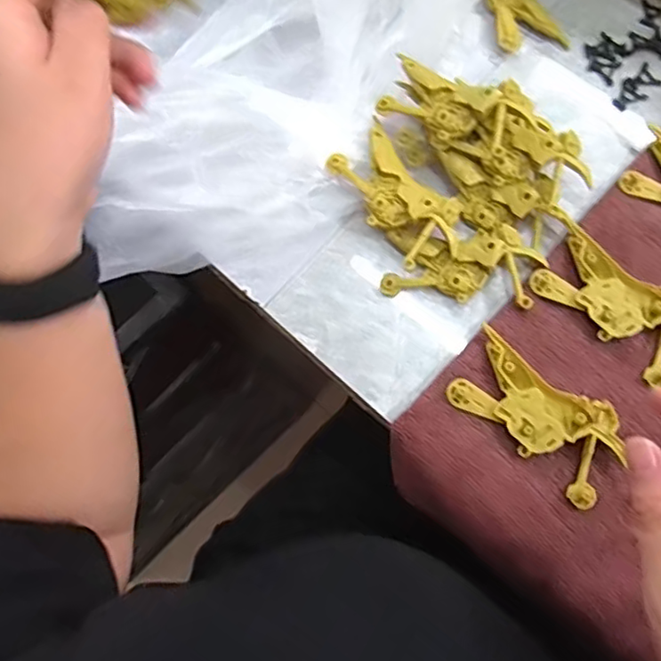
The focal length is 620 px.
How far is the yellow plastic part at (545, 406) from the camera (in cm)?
34.8
